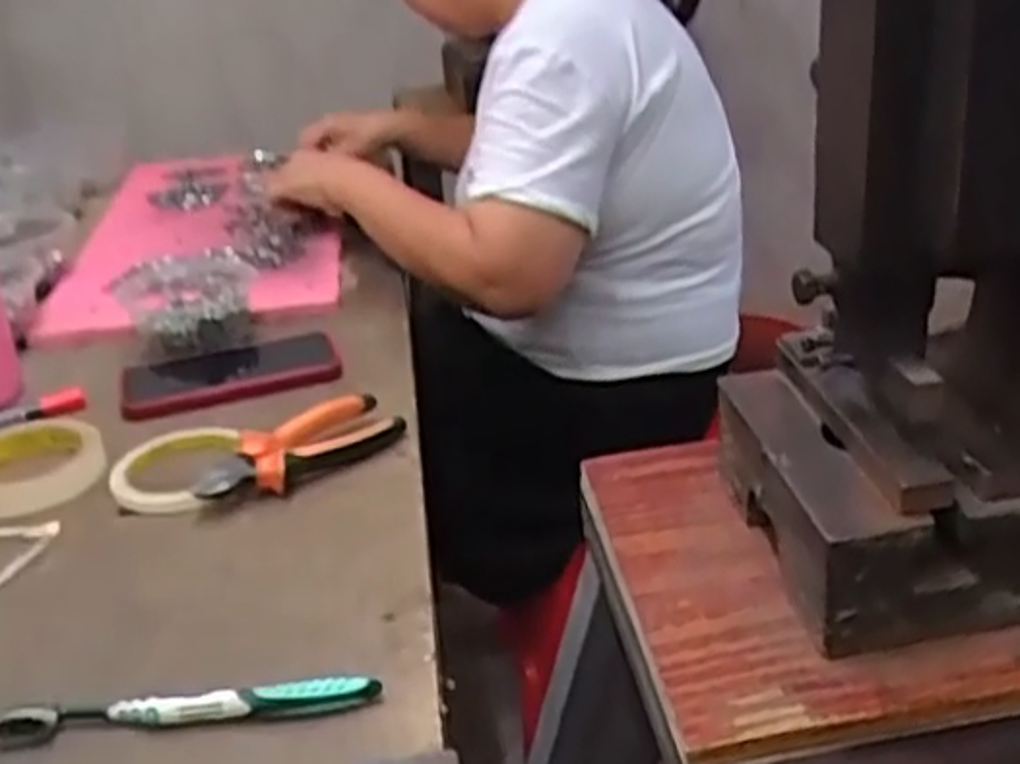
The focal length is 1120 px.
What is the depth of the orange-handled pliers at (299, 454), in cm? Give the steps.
Edge pixels: (193, 495), (401, 416)
True size parallel to the image plane ≈ 15.4 cm
Size in the image = √((401 - 193)² + (495 - 416)²) = 222 px
Depth = focal length · true size / size in the image = 1120 · 15.4 / 222 = 77.7 cm
